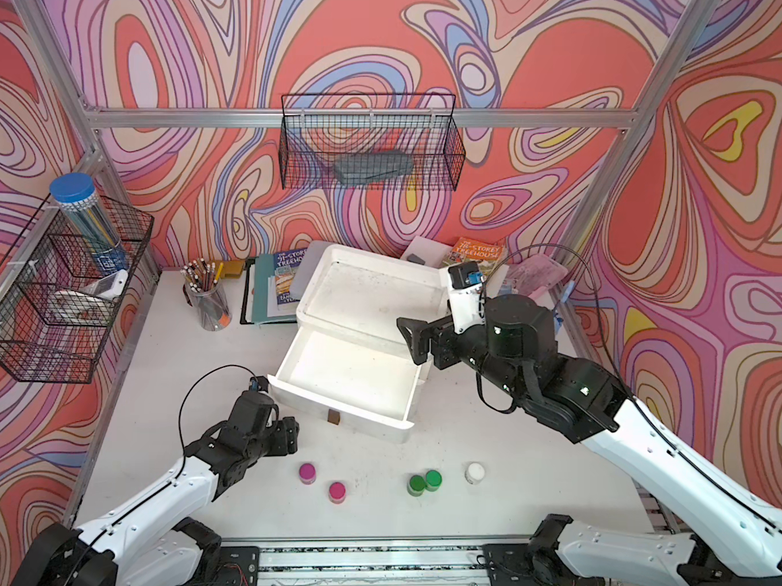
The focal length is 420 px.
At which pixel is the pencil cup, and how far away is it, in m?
(201, 277), 1.003 m
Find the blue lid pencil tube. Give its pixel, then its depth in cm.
(75, 192), 70.2 cm
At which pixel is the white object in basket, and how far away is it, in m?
(104, 288), 0.741 m
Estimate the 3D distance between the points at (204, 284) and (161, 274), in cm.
28.5
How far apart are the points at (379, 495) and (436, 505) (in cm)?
11.4
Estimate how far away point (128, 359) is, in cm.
102.8
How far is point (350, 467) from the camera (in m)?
0.870
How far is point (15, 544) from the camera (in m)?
0.734
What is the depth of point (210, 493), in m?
0.578
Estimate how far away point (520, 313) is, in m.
0.464
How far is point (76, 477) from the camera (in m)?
0.899
